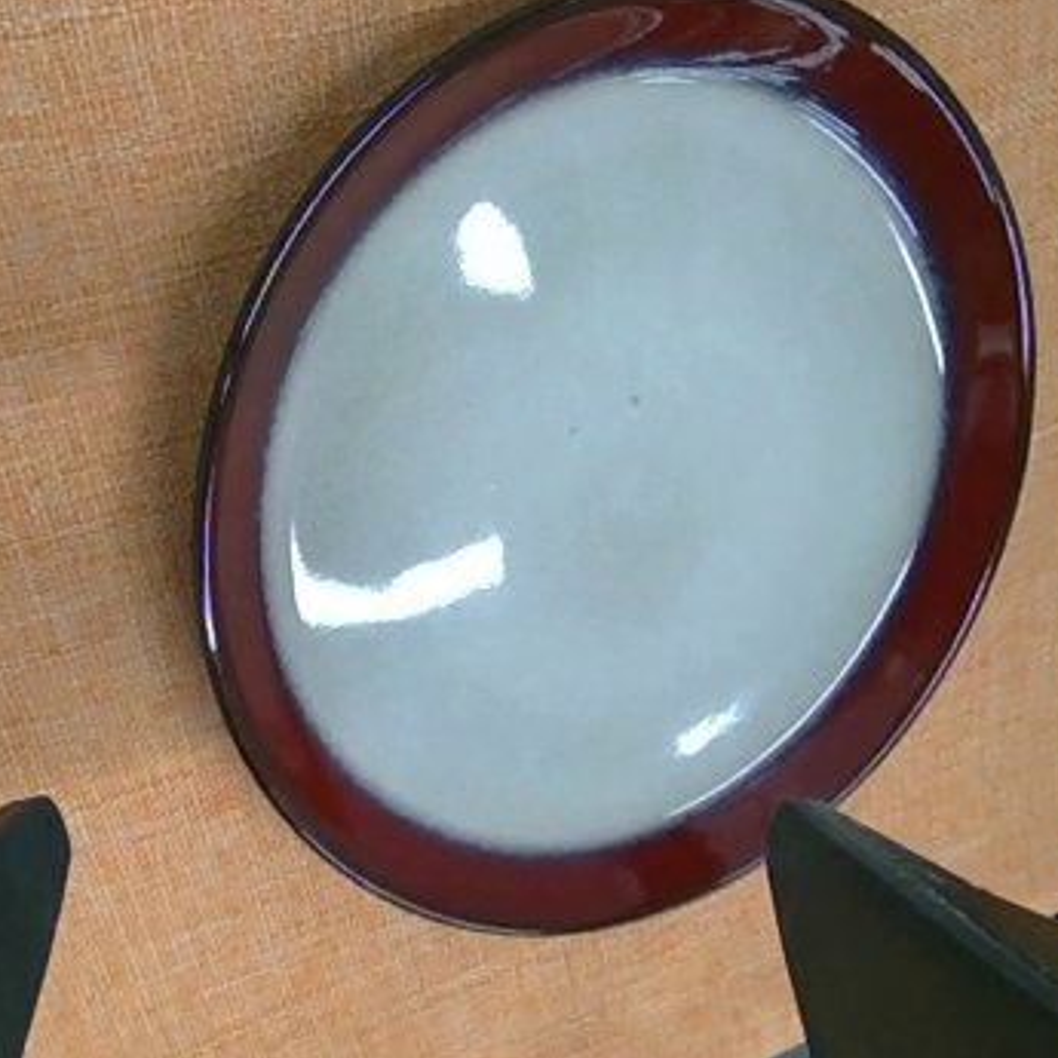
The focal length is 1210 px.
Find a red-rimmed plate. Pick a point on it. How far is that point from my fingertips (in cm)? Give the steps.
Where the fingertips would meet: at (412, 826), depth ≈ 14.9 cm
Red-rimmed plate: at (617, 437), depth ≈ 25.3 cm
Forward = object depth - fingertip depth = 25.3 - 14.9 = 10.4 cm
Right of the fingertips ≈ 4.2 cm
Down from the fingertips ≈ -7.0 cm
Total distance = √(forward² + right² + down²) = √(10.4² + 4.2² + (-7.0)²) = 13.2 cm
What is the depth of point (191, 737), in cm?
24.8
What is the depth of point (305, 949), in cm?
28.0
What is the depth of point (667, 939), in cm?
32.3
